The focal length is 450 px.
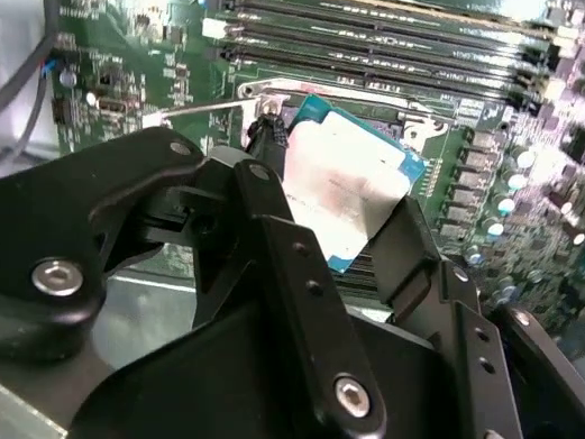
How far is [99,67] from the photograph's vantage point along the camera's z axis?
214 millimetres

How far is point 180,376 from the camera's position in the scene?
0.06 meters

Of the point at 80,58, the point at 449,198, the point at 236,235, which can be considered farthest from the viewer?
the point at 449,198

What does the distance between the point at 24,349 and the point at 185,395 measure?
0.076 ft

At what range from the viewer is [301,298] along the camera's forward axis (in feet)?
0.25

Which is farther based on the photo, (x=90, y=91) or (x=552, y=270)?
(x=552, y=270)

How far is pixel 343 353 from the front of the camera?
70mm

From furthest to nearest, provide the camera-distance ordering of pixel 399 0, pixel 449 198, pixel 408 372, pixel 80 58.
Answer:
1. pixel 449 198
2. pixel 80 58
3. pixel 399 0
4. pixel 408 372

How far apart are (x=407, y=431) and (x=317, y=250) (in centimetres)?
3.7

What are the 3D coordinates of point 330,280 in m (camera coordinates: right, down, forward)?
(0.007, 0.012, 0.086)

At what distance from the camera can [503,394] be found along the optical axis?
81 millimetres

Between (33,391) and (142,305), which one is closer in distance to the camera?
(33,391)

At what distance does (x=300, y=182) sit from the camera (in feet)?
0.49

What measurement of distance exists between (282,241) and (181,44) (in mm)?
154

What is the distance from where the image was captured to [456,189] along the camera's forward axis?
227mm

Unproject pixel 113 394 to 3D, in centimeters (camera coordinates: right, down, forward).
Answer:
(-2.3, 2.3, 5.8)

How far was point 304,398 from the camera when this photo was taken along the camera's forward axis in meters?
0.06

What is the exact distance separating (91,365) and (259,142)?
88mm

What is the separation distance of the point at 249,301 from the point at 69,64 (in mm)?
187

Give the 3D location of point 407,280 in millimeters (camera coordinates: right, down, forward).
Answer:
(35, 18, 134)

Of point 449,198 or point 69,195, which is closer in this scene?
point 69,195

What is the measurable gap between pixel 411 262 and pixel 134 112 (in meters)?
0.16

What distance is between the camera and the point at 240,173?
0.11 m
